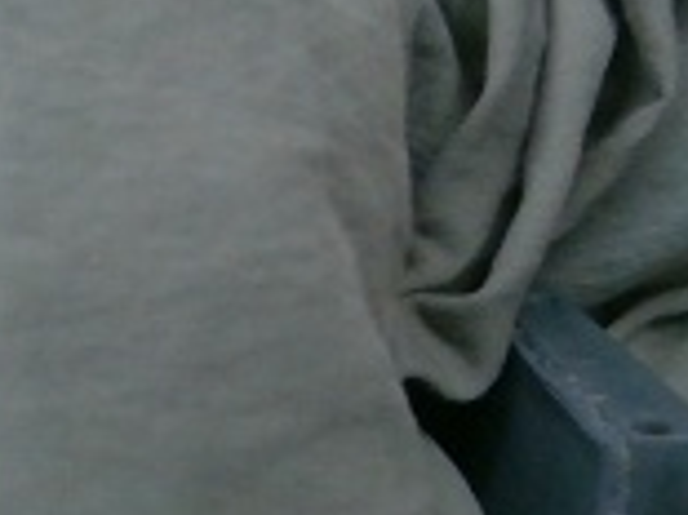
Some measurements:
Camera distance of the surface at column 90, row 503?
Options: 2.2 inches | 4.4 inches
2.2 inches
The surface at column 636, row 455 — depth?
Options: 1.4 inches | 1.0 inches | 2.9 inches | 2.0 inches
2.9 inches
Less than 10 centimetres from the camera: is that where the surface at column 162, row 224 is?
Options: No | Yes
Yes
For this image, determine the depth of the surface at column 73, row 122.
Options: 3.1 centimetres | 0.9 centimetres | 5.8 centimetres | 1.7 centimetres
5.8 centimetres
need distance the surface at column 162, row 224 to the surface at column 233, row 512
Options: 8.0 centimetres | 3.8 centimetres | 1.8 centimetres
1.8 centimetres
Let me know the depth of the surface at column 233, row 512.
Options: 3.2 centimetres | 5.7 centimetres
5.7 centimetres
